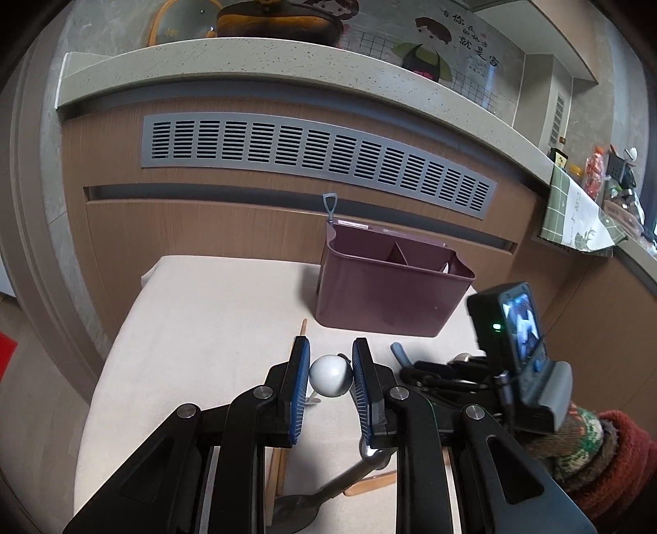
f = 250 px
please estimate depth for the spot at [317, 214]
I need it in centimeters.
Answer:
Estimated at 37.1 centimeters.
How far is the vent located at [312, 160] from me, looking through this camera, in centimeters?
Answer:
I'd say 31.9 centimeters.
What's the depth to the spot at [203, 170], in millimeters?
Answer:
Around 298 millimeters.
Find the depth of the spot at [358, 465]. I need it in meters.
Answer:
I'd estimate 0.169 meters.
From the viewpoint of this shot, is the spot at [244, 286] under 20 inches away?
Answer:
yes
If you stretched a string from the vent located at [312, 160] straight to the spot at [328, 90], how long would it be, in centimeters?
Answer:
approx 10.3 centimeters
